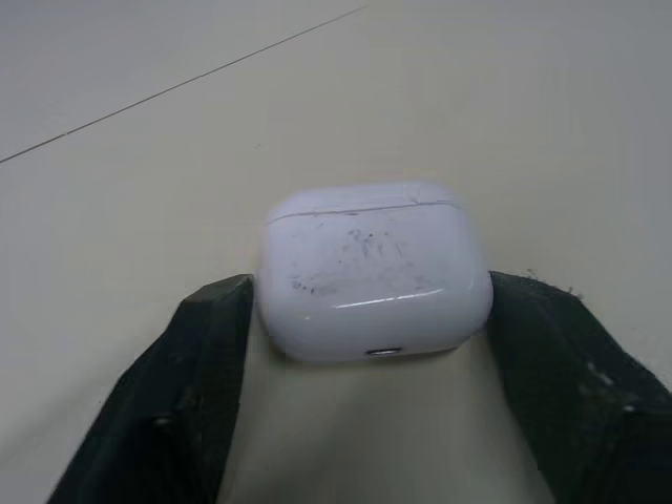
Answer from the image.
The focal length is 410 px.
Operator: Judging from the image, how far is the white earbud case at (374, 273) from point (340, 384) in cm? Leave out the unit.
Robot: 2.8
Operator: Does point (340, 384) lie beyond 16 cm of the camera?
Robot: nope
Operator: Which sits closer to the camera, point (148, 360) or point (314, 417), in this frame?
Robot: point (148, 360)
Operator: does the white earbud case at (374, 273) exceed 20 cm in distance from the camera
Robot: nope
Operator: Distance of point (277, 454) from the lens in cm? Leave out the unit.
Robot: 8.3
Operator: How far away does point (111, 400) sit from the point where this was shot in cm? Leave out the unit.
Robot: 6.2
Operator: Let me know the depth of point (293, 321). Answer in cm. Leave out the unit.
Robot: 8.2
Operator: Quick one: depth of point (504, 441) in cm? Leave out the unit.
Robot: 8.3
